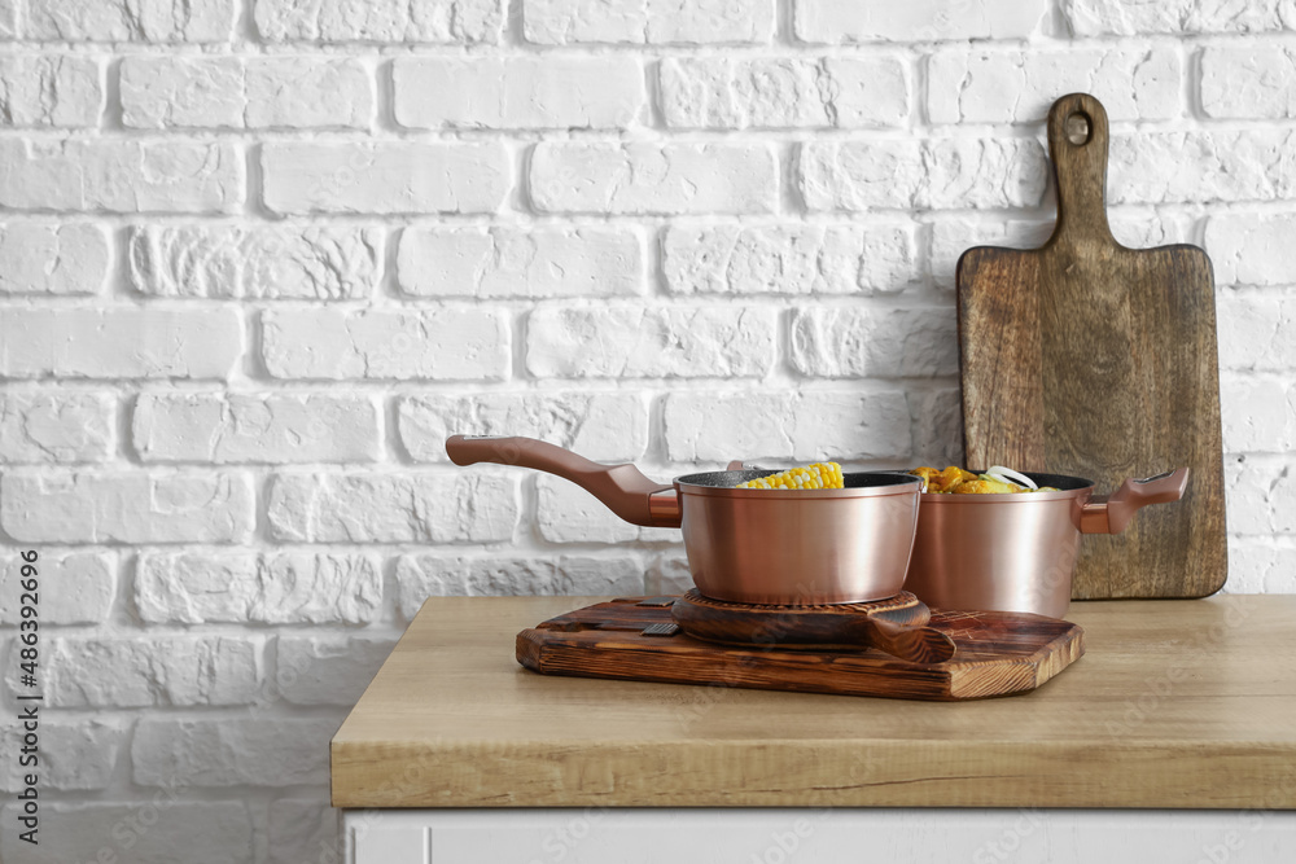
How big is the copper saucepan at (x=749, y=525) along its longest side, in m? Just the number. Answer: 0.313
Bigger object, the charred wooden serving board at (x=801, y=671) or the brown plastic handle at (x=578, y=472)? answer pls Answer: charred wooden serving board
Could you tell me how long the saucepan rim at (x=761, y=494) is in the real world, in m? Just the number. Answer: 0.172
